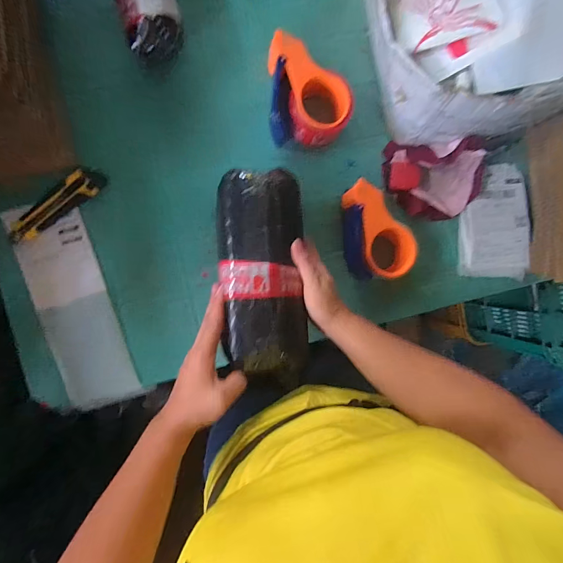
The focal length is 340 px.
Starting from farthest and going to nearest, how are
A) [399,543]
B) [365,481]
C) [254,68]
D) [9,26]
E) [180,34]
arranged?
[254,68] > [180,34] > [9,26] > [365,481] > [399,543]

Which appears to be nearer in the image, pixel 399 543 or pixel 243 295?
pixel 399 543

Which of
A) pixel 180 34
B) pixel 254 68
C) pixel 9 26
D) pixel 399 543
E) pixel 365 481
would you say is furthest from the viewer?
pixel 254 68

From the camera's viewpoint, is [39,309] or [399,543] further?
[39,309]

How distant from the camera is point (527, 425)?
1.007 feet

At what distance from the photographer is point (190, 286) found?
53.0 cm

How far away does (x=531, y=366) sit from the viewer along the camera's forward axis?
112.5cm

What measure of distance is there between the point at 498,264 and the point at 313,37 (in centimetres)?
48.6

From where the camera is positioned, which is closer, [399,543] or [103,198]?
[399,543]

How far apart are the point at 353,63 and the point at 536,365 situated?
110.3cm

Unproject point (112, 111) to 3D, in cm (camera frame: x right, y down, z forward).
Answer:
(-25.3, -25.5, 50.6)

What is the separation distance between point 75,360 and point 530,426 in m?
0.576

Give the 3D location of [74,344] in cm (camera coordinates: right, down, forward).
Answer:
(-31.1, 9.5, 50.7)

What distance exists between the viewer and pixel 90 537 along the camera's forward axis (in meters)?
0.302

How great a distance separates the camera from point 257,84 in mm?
544

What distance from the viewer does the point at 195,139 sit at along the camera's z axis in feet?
1.744

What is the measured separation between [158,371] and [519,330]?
2.727 feet

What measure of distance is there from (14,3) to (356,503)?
626 mm

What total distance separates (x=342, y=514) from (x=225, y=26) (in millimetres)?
634

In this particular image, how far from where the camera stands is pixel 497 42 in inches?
16.39

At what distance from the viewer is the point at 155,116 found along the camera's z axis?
20.38 inches

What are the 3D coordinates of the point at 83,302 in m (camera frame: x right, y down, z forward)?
(-0.293, 0.031, 0.500)

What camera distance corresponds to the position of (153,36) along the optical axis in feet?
1.521
